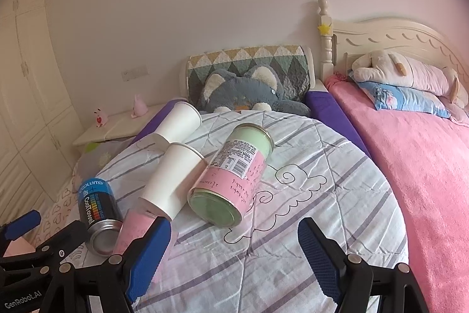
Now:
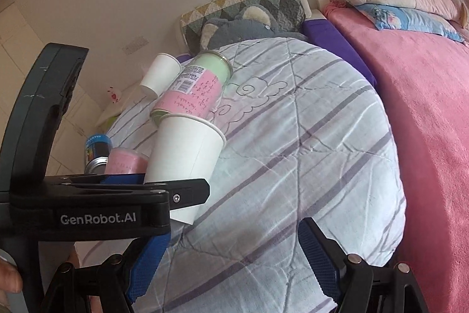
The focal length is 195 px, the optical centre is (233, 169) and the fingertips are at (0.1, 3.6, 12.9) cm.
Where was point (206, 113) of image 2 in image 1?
[250, 199]
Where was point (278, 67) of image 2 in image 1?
[314, 157]
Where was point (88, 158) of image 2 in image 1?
[91, 214]
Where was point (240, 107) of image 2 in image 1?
[284, 198]
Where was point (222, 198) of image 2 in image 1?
[282, 299]
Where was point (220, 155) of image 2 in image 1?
[272, 252]
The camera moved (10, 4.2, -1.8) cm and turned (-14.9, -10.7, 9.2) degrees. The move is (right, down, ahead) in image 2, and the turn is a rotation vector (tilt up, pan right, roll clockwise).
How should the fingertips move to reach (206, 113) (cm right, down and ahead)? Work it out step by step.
Same point in image 1: (250, 199)
Lens distortion: small
Corrected for the turn = (250, 199) rotated by (14.9, 10.7, -9.2) degrees = (288, 142)
Disparity in x = 288 − 206 = 82 px
Pixels from centre = 288 − 233 = 55 px
Depth = (focal length × move right − pixels from centre × move ahead) / disparity = (195 × 10 − 55 × (-1.8)) / 82 = (1950 − (-99)) / 82 = 2049 / 82 = 25.0 cm
Right of the camera ≈ -3.5 cm
Down from the camera ≈ -7.4 cm
From the fingertips = (right, down, depth) − fingertips = (-3.5, -7.4, 25.0) − (0.1, 3.6, 12.9) = (-3.6, -11.0, 12.1) cm
Between the fingers? no
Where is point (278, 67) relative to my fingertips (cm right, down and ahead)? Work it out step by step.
Same point in image 1: (314, 157)
Lens distortion: noticeable, but triangulation still works here
Corrected for the turn = (314, 157) rotated by (14.9, 10.7, -9.2) degrees = (360, 81)
Disparity in x = 360 − 278 = 82 px
Pixels from centre = 360 − 233 = 127 px
Depth = (focal length × move right − pixels from centre × move ahead) / disparity = (195 × 10 − 127 × (-1.8)) / 82 = (1950 − (-228.6)) / 82 = 2178.6 / 82 = 26.6 cm
Right of the camera ≈ 7.0 cm
Down from the camera ≈ -15.7 cm
From the fingertips = (right, down, depth) − fingertips = (7.0, -15.7, 26.6) − (0.1, 3.6, 12.9) = (6.9, -19.3, 13.7) cm
Between the fingers? no
